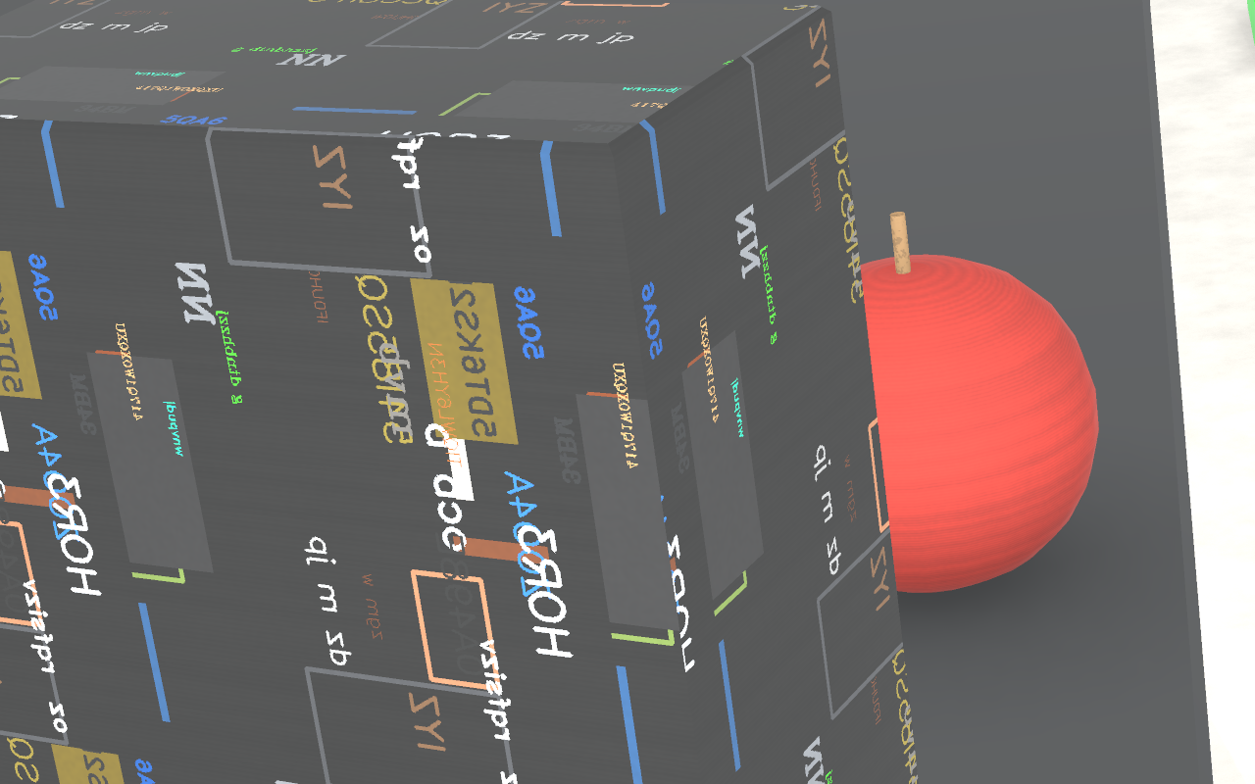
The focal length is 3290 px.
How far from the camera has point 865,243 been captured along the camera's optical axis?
73.1 cm

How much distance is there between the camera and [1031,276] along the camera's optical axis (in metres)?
0.697

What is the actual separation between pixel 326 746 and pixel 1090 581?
28.3 centimetres

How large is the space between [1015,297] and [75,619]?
0.883ft

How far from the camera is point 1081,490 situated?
1.806 ft

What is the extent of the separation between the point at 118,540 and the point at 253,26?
0.161 ft

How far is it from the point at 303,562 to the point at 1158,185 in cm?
48.3

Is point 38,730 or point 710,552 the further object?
point 38,730

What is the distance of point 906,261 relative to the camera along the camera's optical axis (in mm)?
547

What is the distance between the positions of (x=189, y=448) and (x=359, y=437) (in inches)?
0.74

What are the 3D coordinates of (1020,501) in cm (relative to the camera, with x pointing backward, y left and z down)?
(-53.6, -6.4, 1.8)

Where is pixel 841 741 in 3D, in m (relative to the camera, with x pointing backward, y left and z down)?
(-0.298, -0.019, 0.032)

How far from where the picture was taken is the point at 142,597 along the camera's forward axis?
29.9 centimetres

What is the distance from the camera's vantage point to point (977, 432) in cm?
53.0

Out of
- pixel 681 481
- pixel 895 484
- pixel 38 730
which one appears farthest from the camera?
pixel 895 484

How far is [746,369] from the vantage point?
27.7 centimetres

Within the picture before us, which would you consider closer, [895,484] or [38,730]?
[38,730]

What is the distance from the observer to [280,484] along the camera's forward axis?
0.936ft

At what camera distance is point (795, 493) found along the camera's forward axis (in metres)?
0.286

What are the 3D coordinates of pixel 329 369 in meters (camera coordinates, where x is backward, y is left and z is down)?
(-0.277, 0.025, -0.002)

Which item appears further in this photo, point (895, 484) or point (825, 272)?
point (895, 484)

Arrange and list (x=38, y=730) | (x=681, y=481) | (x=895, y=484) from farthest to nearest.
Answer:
(x=895, y=484) → (x=38, y=730) → (x=681, y=481)

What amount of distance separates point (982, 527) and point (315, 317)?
10.83 inches
